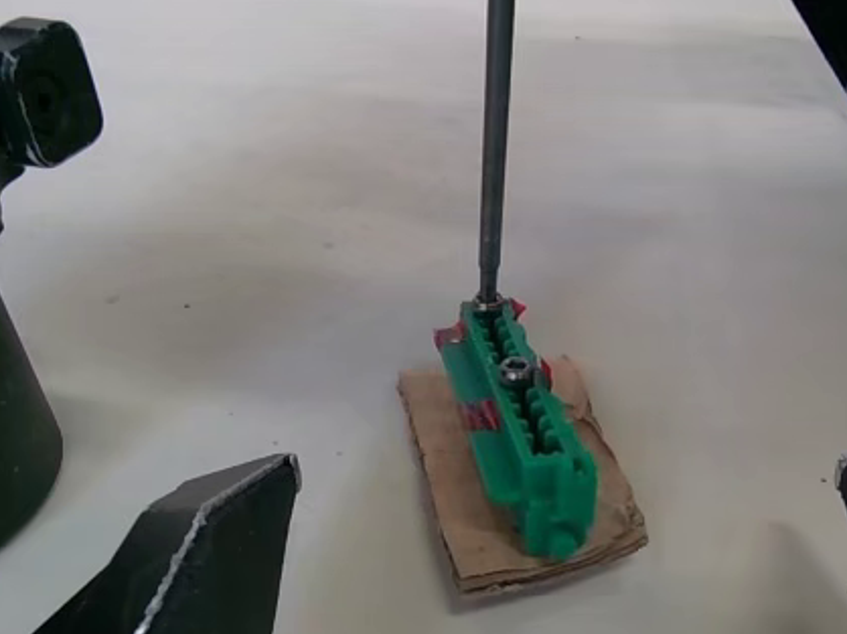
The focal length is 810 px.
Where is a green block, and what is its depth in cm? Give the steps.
Location: (533, 458)
Edge pixels: (475, 451), (562, 406)
Size in pixels = √((562 − 475)² + (451 − 406)²) = 98 px
Real size ≈ 1.3 cm
Depth = focal length × real size / size in pixels = 810 × 1.3 / 98 = 10.7 cm
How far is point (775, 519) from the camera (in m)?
0.116
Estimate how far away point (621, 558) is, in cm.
11.0
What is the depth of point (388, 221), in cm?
17.9
